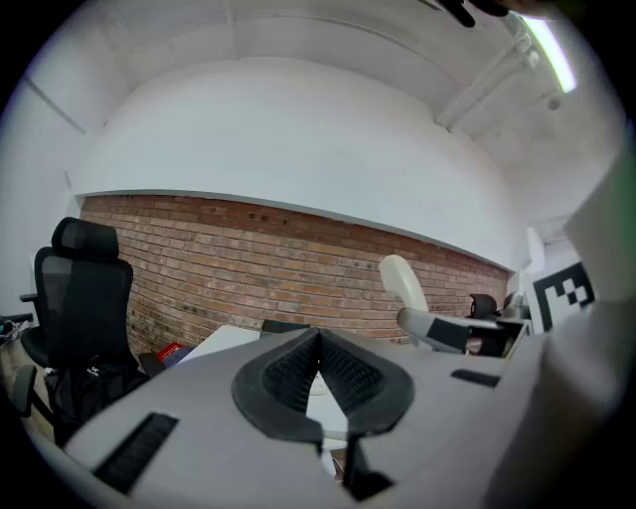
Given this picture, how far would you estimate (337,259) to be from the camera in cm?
85.9

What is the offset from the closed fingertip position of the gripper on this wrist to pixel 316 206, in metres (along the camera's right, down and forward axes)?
(-0.017, -0.290, 0.604)

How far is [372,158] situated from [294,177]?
0.49 m

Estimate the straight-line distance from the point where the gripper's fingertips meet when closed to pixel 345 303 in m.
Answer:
0.78

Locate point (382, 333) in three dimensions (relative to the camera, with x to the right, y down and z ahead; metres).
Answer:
(0.411, 0.511, 0.859)

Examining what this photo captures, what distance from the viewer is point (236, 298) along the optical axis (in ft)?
2.45

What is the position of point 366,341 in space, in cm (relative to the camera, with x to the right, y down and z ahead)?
(3.0, 5.5, 8.4)

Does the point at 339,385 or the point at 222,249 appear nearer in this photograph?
the point at 339,385

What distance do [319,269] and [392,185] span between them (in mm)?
658

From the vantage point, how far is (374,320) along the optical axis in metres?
0.86

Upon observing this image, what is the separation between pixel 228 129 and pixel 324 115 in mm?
619

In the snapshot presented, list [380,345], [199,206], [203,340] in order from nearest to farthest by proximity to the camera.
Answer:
[380,345]
[203,340]
[199,206]

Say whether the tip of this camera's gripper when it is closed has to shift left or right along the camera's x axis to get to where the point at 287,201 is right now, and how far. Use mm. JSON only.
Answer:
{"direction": "left", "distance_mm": 156}

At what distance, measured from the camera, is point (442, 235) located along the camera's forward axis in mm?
836

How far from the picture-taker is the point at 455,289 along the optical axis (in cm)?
100.6

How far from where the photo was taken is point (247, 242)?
78.9cm

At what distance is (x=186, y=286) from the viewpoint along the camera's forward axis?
703 mm

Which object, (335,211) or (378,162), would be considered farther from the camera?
(378,162)

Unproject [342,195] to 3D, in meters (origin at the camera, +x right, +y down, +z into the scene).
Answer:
(0.124, -0.306, 0.739)

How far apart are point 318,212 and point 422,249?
2.672 feet

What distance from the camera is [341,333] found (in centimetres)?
9.7

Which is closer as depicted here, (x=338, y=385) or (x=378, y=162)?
(x=338, y=385)

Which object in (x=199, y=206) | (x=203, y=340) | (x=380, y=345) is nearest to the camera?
(x=380, y=345)

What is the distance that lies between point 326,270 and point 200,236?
2.534ft

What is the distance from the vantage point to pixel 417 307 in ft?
0.48

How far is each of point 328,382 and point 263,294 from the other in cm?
76.1

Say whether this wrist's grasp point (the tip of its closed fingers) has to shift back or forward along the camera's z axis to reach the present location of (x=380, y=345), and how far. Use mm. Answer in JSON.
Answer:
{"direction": "back", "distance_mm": 33}
